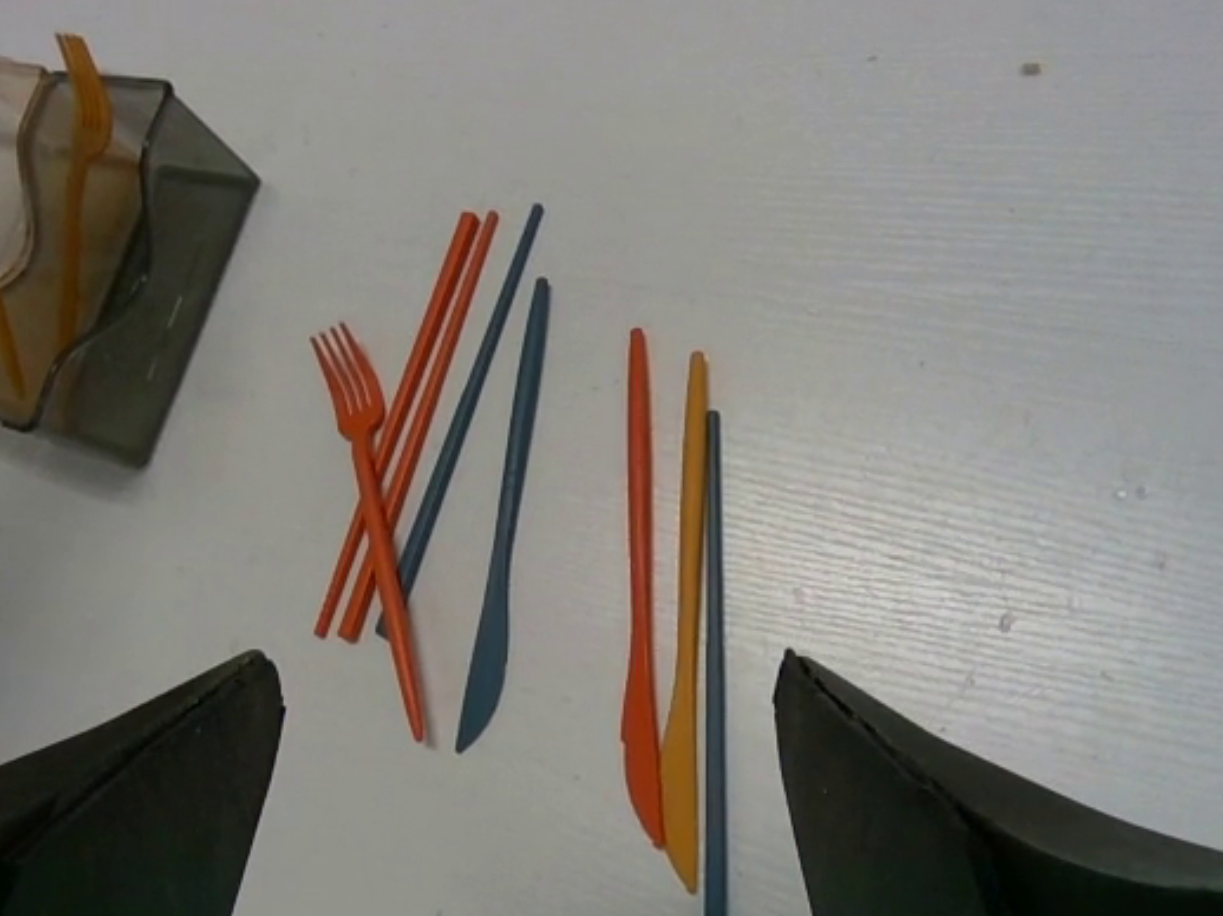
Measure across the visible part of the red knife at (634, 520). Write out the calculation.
Physical size ≈ 18.2 cm
Opposite edges: (629, 341), (644, 832)
Apparent size = sqrt((644 - 629)^2 + (832 - 341)^2) = 491 px
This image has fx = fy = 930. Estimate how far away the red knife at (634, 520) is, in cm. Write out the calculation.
Depth = focal length * physical size / apparent size = 930 * 18.2 / 491 = 34.5 cm
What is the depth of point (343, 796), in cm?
36.0
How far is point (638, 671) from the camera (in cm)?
32.7
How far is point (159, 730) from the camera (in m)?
0.107
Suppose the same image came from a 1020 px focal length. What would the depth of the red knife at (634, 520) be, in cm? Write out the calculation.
Depth = focal length * physical size / apparent size = 1020 * 18.2 / 491 = 37.8 cm
